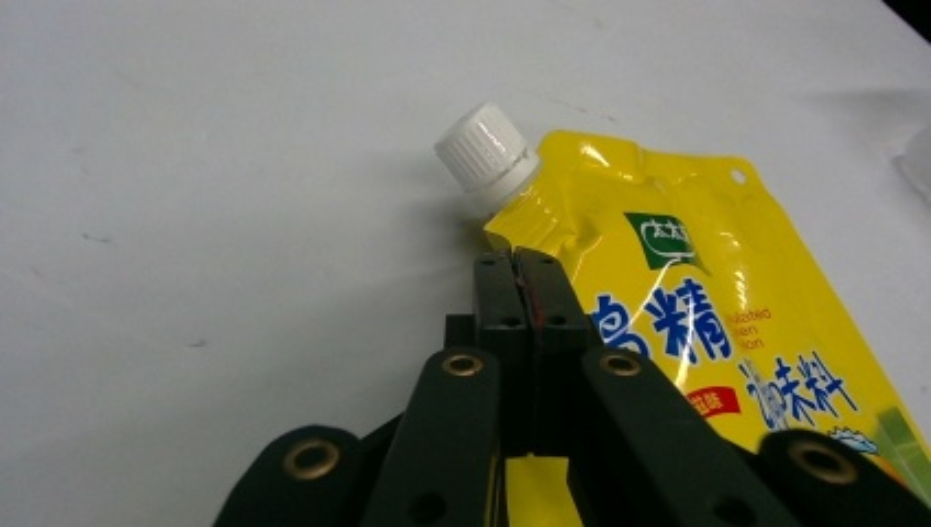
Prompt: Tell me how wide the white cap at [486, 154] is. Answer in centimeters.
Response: Just about 1.7 centimeters.

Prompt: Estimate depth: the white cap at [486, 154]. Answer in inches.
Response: Around 4.0 inches.

